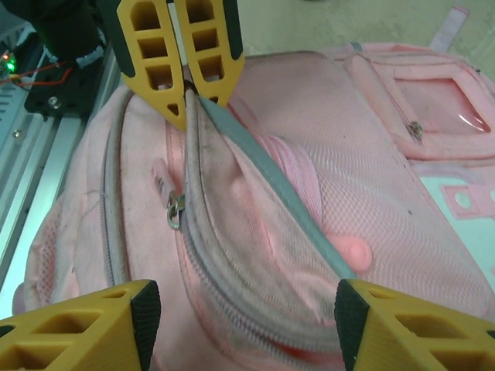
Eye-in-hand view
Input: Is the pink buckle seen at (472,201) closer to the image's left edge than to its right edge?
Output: no
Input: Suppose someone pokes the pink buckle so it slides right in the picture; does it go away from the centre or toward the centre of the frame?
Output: away from the centre
